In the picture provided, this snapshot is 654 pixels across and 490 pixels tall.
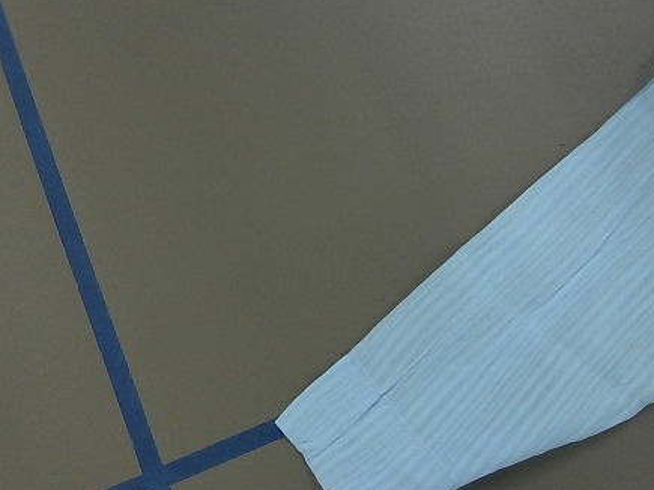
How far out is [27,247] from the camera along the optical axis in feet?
1.141

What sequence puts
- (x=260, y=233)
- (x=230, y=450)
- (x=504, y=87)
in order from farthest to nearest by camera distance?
1. (x=504, y=87)
2. (x=260, y=233)
3. (x=230, y=450)

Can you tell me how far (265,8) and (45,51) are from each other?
11.8 cm

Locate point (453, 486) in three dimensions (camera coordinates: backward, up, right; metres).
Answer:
(-0.322, -0.111, 0.058)

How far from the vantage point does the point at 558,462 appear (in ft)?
1.105

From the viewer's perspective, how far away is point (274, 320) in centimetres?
34.6

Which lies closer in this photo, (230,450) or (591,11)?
(230,450)

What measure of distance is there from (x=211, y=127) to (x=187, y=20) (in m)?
0.062

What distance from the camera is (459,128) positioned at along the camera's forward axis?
14.62 inches

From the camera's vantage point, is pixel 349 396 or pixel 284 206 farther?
pixel 284 206

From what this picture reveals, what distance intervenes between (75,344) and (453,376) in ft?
0.600

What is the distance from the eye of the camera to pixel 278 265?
0.351m

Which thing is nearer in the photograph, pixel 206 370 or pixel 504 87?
pixel 206 370

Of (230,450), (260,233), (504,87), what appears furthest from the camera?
(504,87)

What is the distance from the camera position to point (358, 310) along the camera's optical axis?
0.349 meters

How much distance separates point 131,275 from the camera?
1.139ft

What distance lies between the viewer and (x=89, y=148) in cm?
36.0

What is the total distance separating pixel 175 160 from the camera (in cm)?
36.1

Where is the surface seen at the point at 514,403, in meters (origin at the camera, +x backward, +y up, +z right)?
(-0.334, -0.076, 0.090)

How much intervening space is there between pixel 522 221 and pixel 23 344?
0.254 m

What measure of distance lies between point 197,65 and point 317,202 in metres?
0.098

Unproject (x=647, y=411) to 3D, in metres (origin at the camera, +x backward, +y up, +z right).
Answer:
(-0.344, -0.082, 0.159)

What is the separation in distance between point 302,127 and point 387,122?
0.045 meters
